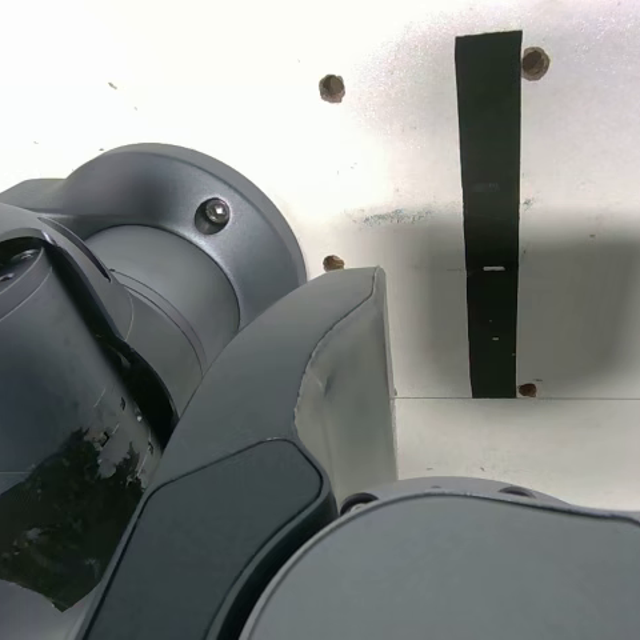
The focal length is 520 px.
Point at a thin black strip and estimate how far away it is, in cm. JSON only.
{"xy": [487, 59], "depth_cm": 16.0}
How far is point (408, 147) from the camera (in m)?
0.178
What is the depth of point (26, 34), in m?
0.172
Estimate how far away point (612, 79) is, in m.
0.159
